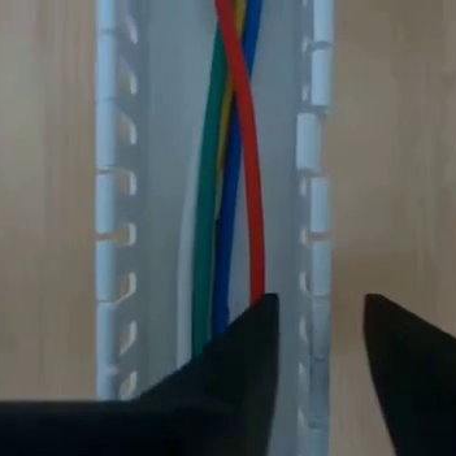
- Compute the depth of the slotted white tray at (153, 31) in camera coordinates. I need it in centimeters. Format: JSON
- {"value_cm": 12.7}
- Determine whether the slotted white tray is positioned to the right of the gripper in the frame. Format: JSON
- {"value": false}
